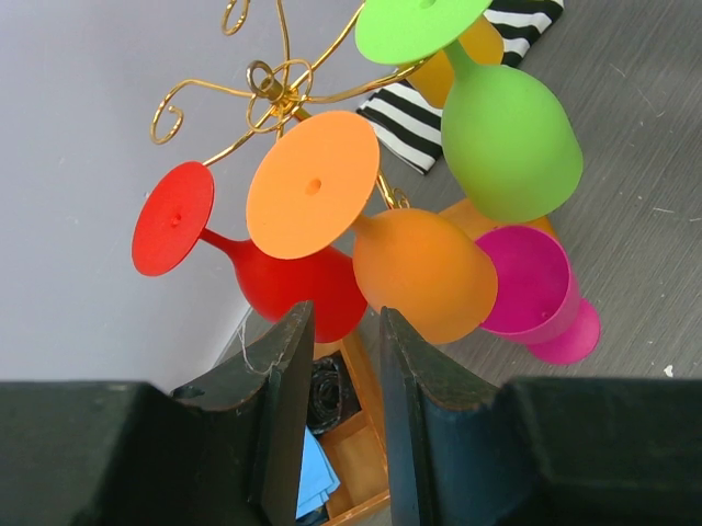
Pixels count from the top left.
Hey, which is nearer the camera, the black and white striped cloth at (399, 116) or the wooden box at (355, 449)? the wooden box
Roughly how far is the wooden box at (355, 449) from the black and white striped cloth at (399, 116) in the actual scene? around 47.2 centimeters
